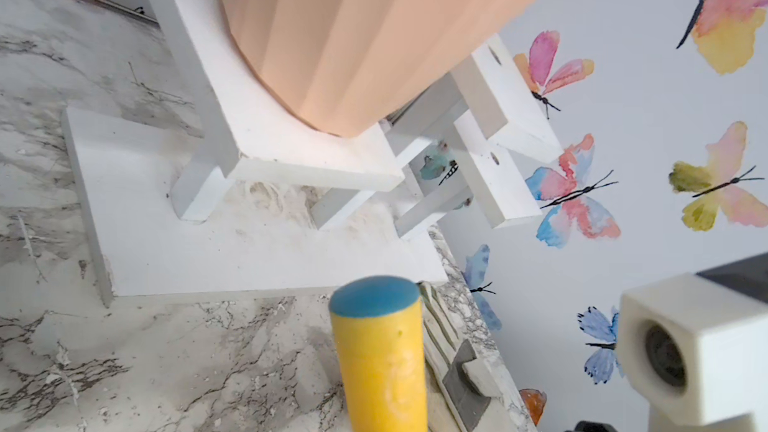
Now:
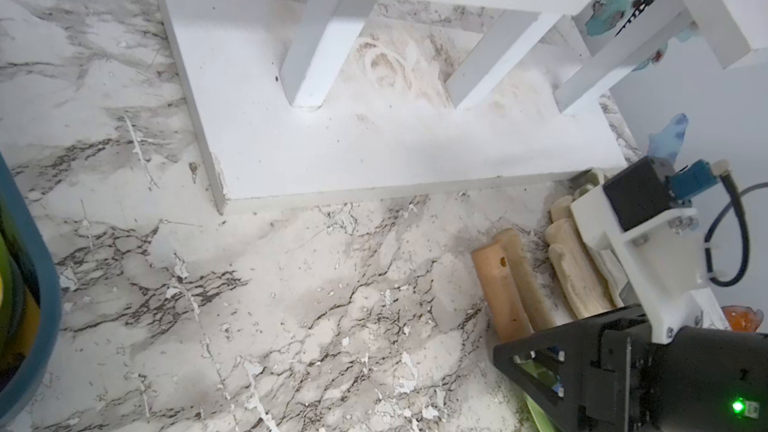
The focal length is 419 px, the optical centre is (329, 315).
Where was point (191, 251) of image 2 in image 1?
[75, 340]
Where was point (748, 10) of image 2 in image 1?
[504, 191]
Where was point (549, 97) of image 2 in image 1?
[391, 225]
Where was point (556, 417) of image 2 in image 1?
out of view
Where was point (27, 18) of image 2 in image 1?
out of view
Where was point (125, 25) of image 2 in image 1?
[26, 135]
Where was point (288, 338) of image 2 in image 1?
[164, 420]
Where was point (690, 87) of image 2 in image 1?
[488, 226]
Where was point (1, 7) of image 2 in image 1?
out of view
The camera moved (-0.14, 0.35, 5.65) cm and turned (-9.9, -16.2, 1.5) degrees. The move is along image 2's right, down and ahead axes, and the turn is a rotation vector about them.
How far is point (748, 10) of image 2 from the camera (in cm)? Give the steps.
Same point in image 1: (504, 191)
Lens distortion: small, but non-square pixels can throw off triangulation
Depth by eye ≈ 31.3 cm
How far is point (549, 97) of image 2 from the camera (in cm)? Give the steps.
Same point in image 1: (391, 225)
Lens distortion: small, but non-square pixels can throw off triangulation
Depth by eye ≈ 45.6 cm
